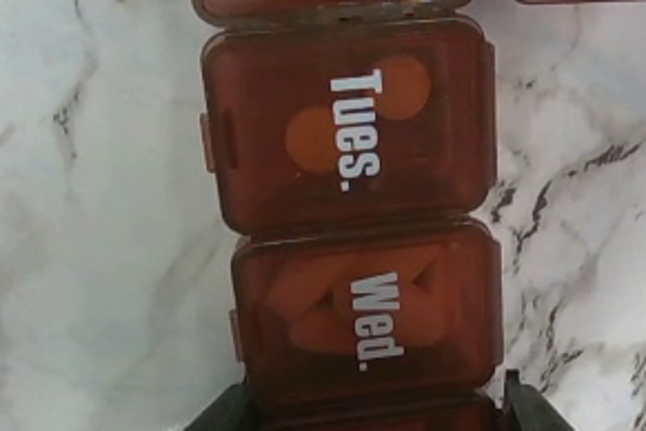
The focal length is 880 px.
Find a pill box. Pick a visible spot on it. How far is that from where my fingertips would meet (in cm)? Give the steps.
Where the fingertips would meet: pixel (385, 404), depth ≈ 14.9 cm
Pill box: pixel (338, 127), depth ≈ 11.9 cm
Forward = object depth − fingertip depth = 11.9 − 14.9 = -3.0 cm
Right of the fingertips ≈ -0.5 cm
Down from the fingertips ≈ -4.2 cm
Total distance = √(forward² + right² + down²) = √((-3.0)² + (-0.5)² + (-4.2)²) = 5.2 cm
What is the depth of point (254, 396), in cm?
13.1
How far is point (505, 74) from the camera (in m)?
0.144
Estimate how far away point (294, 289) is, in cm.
12.5
